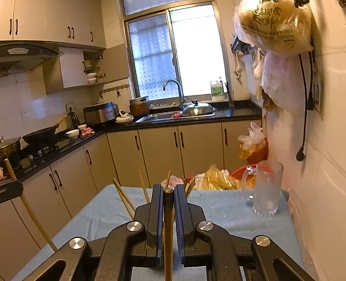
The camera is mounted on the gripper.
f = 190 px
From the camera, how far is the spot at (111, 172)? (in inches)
About 69.7 inches
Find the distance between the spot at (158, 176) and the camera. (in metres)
About 1.746 metres
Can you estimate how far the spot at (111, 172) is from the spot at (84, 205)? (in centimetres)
About 49.4 centimetres
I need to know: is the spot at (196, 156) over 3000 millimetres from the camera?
No
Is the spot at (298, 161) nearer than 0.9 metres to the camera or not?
Yes
